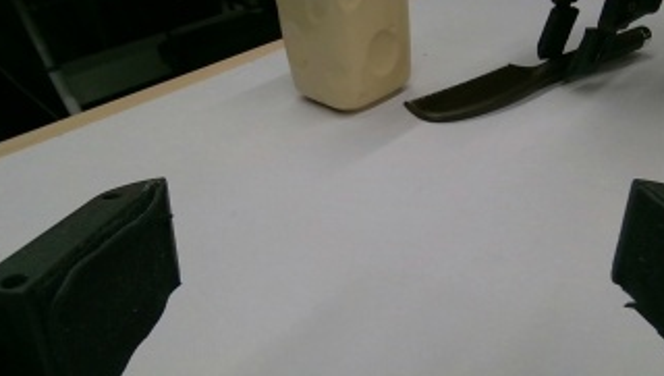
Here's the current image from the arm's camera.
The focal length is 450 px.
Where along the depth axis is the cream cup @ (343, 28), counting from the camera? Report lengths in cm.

Approx. 32.0 centimetres

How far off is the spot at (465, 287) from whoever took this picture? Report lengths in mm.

Approx. 202 millimetres

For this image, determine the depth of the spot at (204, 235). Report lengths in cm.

Approx. 26.2 centimetres

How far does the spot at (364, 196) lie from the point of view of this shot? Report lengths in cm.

Approx. 27.1 centimetres

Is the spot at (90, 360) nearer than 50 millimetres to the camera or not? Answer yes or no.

No

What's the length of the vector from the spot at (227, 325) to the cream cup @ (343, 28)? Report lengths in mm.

Approx. 216 millimetres

